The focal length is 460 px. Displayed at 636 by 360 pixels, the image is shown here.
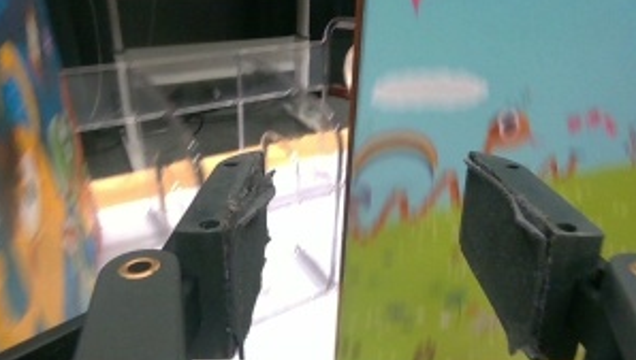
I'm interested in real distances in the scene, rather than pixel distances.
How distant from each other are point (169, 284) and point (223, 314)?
0.01 m

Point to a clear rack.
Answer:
[220,99]

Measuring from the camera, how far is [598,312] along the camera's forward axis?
0.249ft

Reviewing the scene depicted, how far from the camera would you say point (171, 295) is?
0.06 metres

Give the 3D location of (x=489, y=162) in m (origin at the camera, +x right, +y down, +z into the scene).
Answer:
(0.046, -0.005, 0.122)

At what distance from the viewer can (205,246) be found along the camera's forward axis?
0.230 ft

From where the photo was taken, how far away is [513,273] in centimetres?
9.2

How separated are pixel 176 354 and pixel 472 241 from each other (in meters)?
0.10

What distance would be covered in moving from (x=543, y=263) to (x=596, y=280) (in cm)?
1.0

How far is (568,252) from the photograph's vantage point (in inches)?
3.18

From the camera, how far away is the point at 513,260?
0.09 meters

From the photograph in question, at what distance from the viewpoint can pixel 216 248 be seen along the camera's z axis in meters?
0.07

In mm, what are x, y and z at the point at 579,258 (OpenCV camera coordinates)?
(46, 14, 81)

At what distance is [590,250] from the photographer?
81 millimetres

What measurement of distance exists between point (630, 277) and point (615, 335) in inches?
0.40
